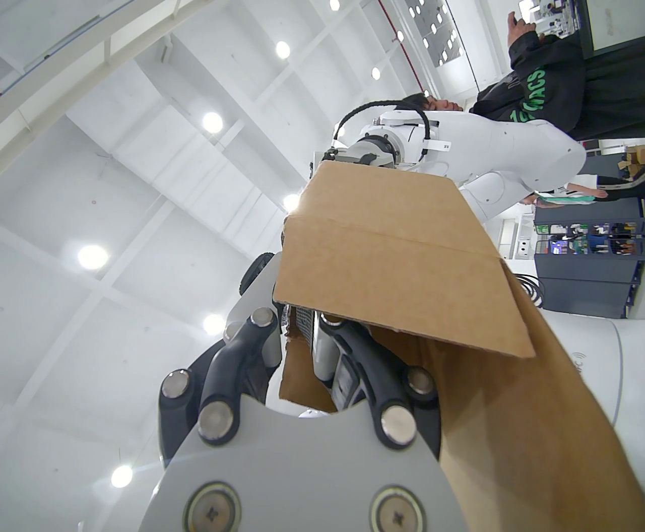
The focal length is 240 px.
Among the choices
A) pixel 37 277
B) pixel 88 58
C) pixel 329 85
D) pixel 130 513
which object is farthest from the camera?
pixel 329 85

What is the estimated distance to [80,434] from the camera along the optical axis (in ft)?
8.364

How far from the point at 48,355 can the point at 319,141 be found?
4574 millimetres

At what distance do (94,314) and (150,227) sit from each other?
1081 mm

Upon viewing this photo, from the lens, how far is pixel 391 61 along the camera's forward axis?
5.196 metres

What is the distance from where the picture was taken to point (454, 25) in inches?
189.60

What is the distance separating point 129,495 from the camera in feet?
9.256

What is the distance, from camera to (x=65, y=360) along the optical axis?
2419 mm

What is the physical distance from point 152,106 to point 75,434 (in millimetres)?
3676

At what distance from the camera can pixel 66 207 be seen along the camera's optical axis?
2300 mm

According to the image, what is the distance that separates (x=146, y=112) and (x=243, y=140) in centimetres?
133.2

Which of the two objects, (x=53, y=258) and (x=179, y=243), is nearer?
(x=53, y=258)

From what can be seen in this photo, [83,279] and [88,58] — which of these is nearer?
[88,58]

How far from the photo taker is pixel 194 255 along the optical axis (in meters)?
3.103

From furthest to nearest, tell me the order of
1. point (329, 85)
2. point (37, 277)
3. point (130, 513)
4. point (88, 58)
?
point (329, 85)
point (130, 513)
point (37, 277)
point (88, 58)

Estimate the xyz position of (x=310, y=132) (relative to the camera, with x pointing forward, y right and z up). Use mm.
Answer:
(4083, 12, 2209)

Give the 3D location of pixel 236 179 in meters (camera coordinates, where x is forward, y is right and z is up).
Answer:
(3.088, -0.944, 1.046)

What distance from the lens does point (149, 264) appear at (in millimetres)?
2814

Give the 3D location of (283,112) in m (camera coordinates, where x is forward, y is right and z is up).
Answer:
(3.736, -0.407, 2.358)

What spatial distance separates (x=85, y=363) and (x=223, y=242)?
2000mm

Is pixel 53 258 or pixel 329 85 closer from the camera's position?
pixel 53 258

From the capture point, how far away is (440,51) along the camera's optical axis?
17.406ft

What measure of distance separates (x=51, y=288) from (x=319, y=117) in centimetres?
435.5
